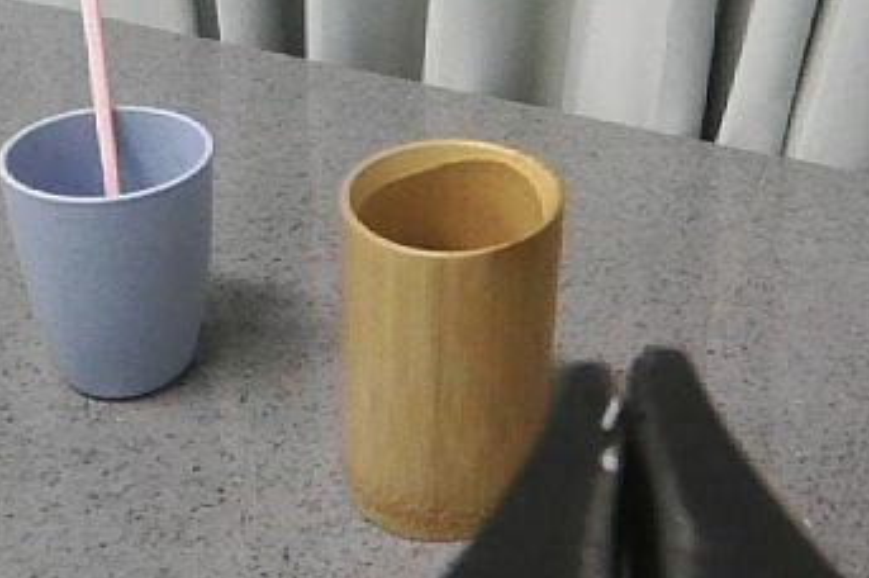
**To make the bamboo cylinder seen at <454, 221>'s bounding box enclose the blue cup seen at <115, 267> as well, do you extend it on the left or right side?**
Left

**Scanning the photo from the right edge inward, does the bamboo cylinder seen at <454, 221> show up later than the blue cup seen at <115, 267>?**
No

